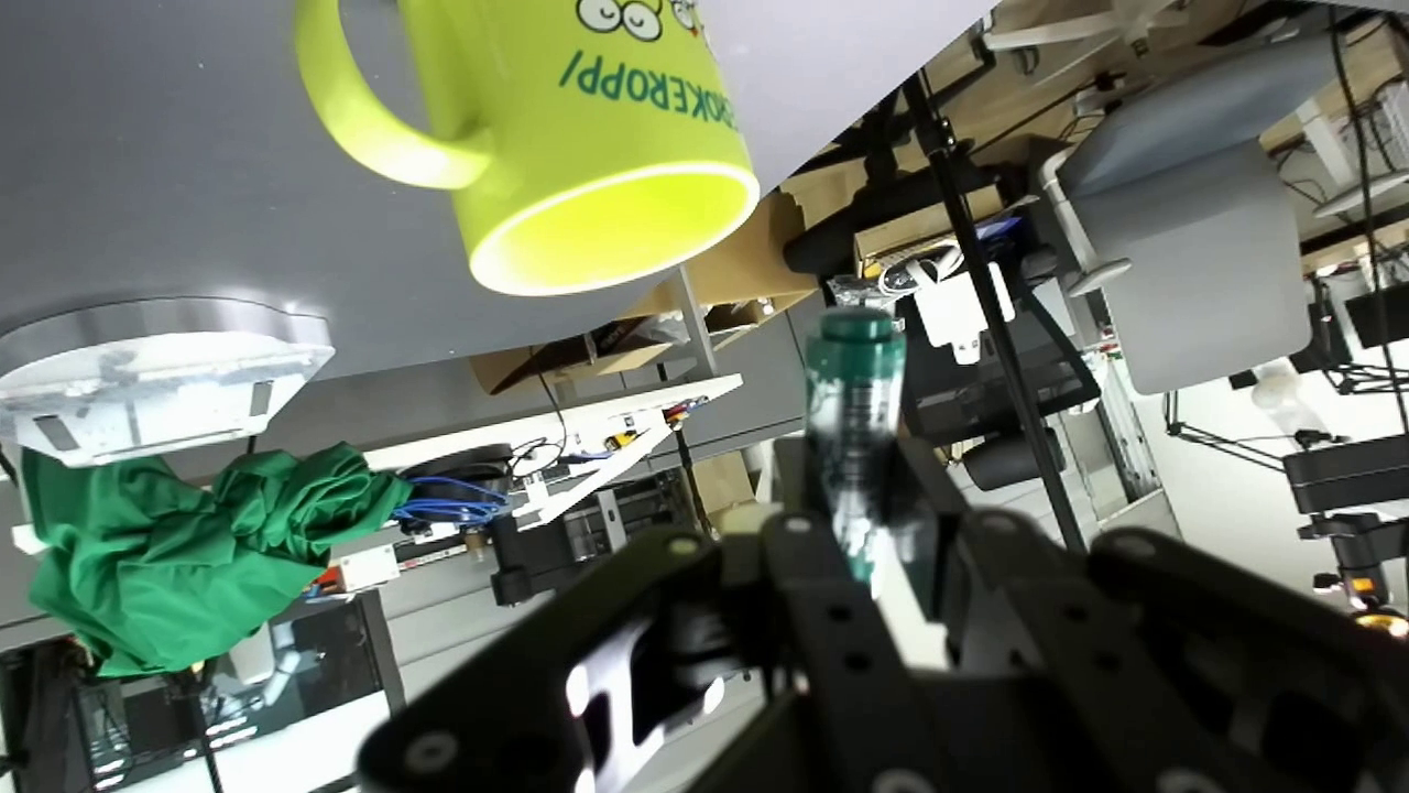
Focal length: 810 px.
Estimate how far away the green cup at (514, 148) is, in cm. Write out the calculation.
Real size ≈ 10.0 cm
Endpoints: (341, 148), (747, 148)
Size in pixels = 747 − 341 = 406 px
Distance from the camera = focal length × real size ÷ size in pixels = 810 × 10.0 ÷ 406 = 20.0 cm
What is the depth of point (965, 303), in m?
2.126
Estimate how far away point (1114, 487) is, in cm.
541.1
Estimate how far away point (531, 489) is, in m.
1.751
